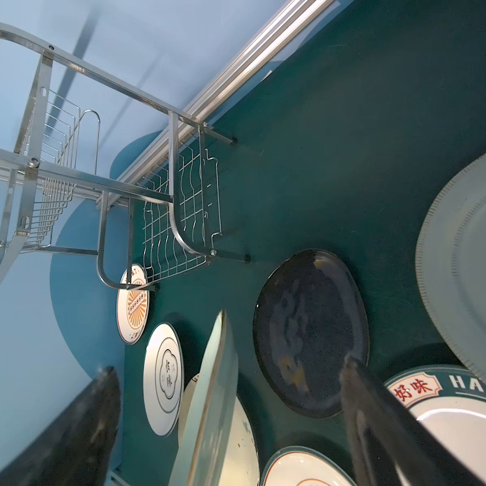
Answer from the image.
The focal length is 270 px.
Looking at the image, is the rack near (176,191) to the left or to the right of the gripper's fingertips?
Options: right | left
left
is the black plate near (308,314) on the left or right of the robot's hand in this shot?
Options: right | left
right
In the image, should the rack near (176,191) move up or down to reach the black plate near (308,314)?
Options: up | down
down
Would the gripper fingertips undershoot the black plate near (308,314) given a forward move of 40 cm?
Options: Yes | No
No
